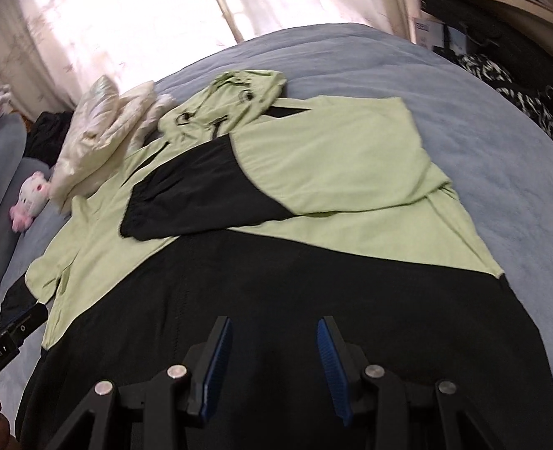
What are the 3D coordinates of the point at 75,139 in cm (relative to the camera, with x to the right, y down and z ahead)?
(-40.8, -19.1, 37.8)

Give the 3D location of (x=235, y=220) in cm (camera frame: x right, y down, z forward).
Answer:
(-4.1, -0.5, 25.7)

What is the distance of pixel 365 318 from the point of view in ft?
0.510

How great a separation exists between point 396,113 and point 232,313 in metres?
0.328

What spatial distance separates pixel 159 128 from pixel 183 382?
0.504 metres

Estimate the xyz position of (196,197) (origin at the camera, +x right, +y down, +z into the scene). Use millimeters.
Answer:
(-97, -34, 297)

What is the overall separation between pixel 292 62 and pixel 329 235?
21.92 inches

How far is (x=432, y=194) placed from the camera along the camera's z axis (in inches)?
8.17

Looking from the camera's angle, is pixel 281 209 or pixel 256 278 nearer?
pixel 256 278

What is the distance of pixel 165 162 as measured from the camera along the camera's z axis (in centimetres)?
38.9

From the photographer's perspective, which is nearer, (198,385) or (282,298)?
(198,385)

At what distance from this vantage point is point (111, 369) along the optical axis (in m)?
0.179

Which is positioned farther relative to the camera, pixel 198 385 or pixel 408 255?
pixel 408 255

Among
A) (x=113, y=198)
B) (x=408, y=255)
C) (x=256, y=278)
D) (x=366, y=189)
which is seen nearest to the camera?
(x=408, y=255)

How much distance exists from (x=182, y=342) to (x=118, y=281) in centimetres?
13.8

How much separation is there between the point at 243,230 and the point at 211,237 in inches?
1.38

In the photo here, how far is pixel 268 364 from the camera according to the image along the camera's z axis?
0.505ft

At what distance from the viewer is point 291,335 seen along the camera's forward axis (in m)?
0.164

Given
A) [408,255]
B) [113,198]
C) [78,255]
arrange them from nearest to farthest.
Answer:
[408,255] → [78,255] → [113,198]

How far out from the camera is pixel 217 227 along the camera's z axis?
258 millimetres

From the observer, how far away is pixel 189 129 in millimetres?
435

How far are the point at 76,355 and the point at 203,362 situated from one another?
26.4 cm

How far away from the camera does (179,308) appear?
20.6 centimetres
